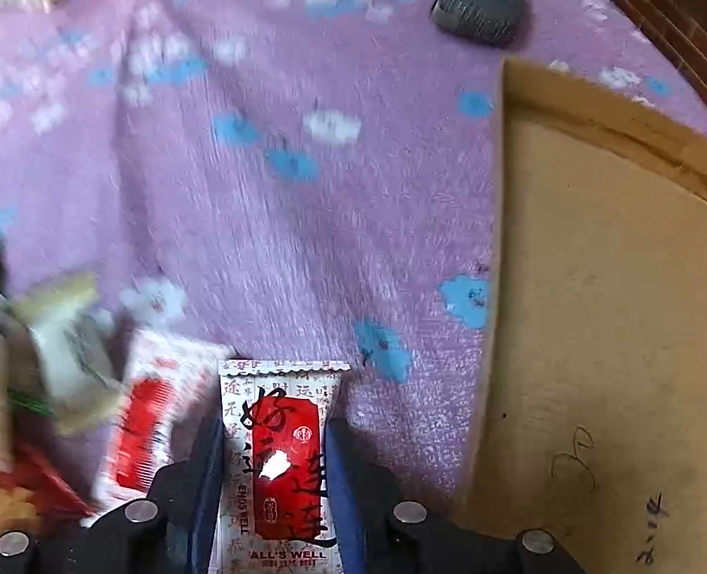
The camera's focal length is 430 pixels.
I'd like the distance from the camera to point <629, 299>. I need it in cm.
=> About 16.4 cm from the camera.
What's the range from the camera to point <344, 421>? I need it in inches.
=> Approximately 4.5 in.
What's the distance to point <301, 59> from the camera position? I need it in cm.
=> I'd estimate 23.5 cm.
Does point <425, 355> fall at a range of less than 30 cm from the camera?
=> yes
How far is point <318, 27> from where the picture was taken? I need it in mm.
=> It's about 258 mm away.
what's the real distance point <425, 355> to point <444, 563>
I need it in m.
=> Approximately 0.091 m.
